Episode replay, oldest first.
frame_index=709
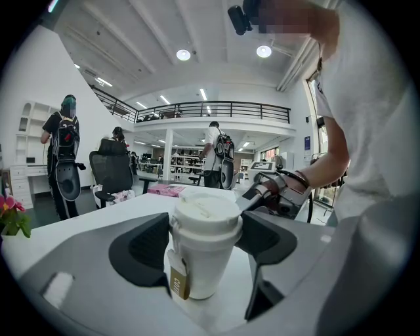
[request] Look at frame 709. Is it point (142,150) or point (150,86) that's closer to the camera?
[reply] point (150,86)
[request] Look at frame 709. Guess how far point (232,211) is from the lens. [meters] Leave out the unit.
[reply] 0.08
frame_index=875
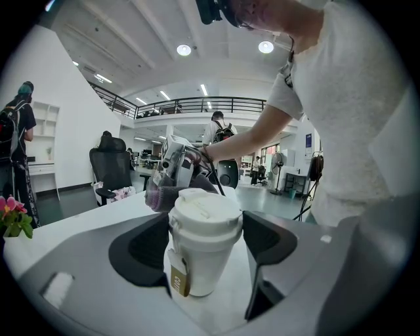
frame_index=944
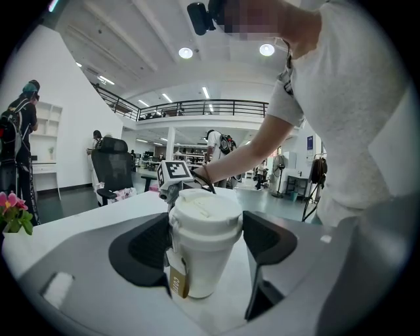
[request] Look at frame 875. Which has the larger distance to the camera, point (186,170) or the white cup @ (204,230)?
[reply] point (186,170)
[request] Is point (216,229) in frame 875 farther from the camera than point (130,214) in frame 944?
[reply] no
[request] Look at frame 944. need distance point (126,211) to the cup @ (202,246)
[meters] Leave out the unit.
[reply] 0.45
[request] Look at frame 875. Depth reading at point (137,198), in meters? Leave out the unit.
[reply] 0.47
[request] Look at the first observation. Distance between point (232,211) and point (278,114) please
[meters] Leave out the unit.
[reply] 5.01
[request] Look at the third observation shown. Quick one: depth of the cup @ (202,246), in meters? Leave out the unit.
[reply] 0.07
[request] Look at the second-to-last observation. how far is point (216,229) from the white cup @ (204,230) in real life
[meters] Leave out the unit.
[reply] 0.01
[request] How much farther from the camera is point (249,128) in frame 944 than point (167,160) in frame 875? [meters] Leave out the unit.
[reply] 3.32
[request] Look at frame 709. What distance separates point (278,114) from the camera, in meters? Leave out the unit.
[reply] 3.38
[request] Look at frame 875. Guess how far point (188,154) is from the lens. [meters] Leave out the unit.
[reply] 0.25
